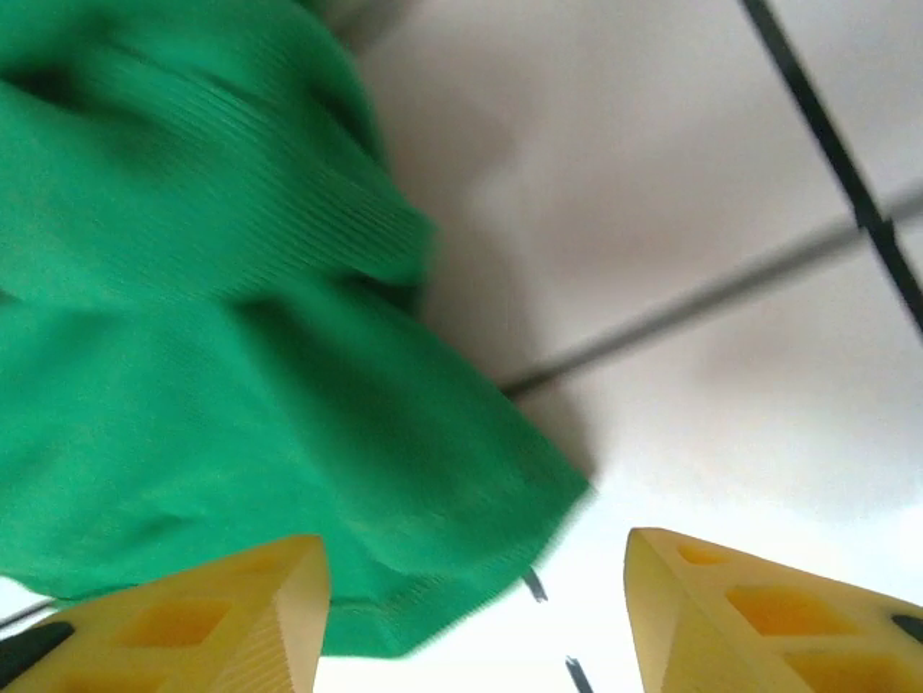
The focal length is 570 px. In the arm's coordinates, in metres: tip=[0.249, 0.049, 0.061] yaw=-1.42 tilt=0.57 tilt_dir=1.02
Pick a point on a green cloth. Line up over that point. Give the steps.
Green cloth: pixel (225, 383)
Spot straight below the gripper: (550, 487)
Offset right in the image: about -0.084 m
Offset up in the image: about 0.022 m
Image right, in the arm's axes = (cos(yaw), sin(yaw)) = (cos(-1.42), sin(-1.42)) = (0.150, -0.989)
Image up, in the arm's axes = (-sin(yaw), cos(yaw)) = (0.989, 0.150)
Move = offset right * image right + offset up * image up = -0.084 * (0.150, -0.989) + 0.022 * (0.989, 0.150) = (0.009, 0.086) m
Goal = tip + move = (0.249, 0.049) + (0.009, 0.086) = (0.258, 0.135) m
Distance to move = sqrt(0.009^2 + 0.086^2) = 0.086 m
Lined up before the move (within 0.02 m)? 0.086 >= 0.02, so no
